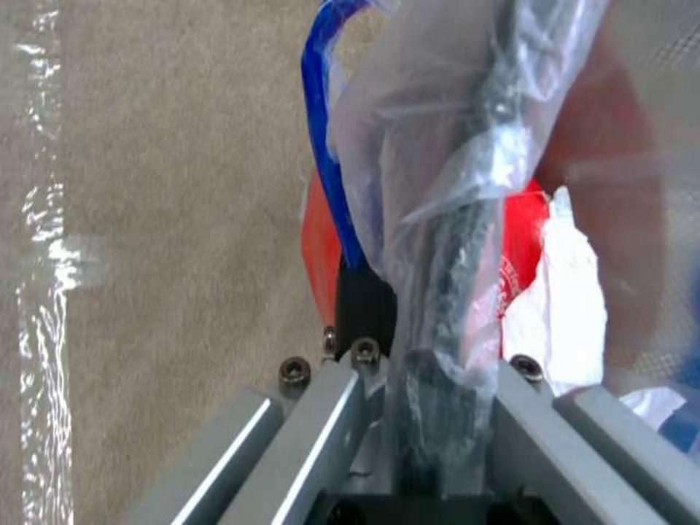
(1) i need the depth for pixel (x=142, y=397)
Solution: 393 millimetres
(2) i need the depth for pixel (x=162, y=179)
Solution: 408 millimetres
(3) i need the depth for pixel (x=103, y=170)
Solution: 391 millimetres
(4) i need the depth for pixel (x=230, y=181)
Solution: 428 millimetres
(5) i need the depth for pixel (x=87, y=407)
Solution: 377 millimetres
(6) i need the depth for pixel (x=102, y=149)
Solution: 391 millimetres
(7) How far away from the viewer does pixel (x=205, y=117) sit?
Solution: 424 millimetres
